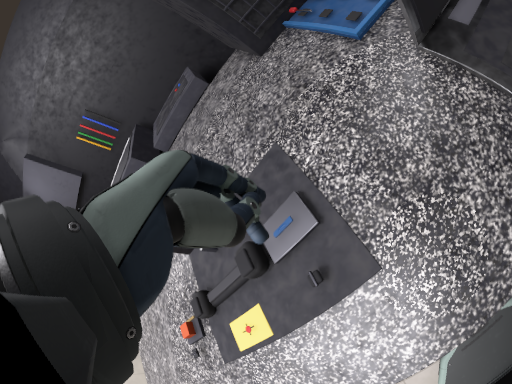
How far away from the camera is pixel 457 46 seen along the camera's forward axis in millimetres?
253

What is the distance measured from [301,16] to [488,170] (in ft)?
2.761

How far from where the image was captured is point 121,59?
121.3 cm

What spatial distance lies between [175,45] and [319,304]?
178.8 cm

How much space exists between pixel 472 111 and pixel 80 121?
2.200 metres

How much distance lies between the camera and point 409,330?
0.832 ft

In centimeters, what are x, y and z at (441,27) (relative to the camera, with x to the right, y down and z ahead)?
(44.1, -39.1, 27.8)

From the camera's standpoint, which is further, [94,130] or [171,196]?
[94,130]

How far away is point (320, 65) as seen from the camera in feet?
1.843

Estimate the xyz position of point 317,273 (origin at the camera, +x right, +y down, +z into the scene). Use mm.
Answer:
(116, 154, 385)

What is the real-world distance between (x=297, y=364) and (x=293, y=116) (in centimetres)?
63.3

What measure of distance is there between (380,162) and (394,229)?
134mm

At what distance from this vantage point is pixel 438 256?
0.856 ft

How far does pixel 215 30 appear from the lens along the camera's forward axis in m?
0.818

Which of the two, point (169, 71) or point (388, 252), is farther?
point (169, 71)

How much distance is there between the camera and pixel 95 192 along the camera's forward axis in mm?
1815

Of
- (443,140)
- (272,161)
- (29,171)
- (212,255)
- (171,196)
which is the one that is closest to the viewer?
(171,196)

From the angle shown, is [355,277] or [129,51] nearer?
[355,277]

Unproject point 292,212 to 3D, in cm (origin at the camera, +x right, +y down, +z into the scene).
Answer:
(8.0, 4.5, 47.7)

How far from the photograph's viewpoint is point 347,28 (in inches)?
18.82

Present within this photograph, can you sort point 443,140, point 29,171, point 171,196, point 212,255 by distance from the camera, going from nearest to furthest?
point 171,196, point 443,140, point 212,255, point 29,171

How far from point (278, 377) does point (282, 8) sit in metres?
1.240

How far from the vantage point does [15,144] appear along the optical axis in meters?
1.079
